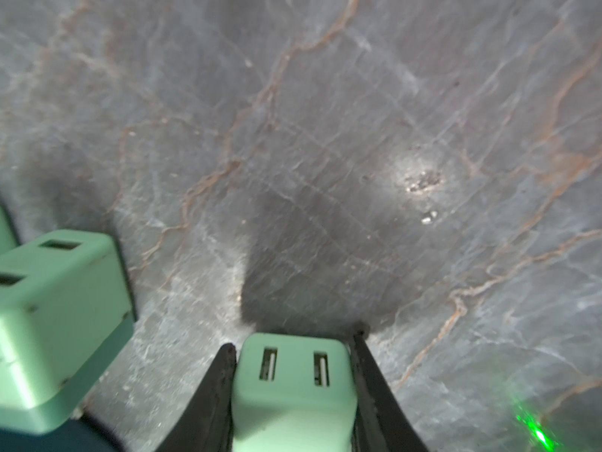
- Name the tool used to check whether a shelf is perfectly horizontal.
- A spirit level
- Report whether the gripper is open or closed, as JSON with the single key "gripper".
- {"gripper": "closed"}
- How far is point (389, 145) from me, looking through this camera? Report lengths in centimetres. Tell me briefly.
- The depth at point (389, 145) is 7.4 cm.
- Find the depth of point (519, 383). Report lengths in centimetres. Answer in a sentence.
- From where the picture was taken, point (519, 383) is about 10.8 cm away.
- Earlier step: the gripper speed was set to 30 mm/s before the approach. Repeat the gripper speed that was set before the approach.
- The gripper speed was set to 30 mm/s.
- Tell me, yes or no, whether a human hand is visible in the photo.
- No, none is visible.
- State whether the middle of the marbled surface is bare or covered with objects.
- The middle of the marbled surface is bare.
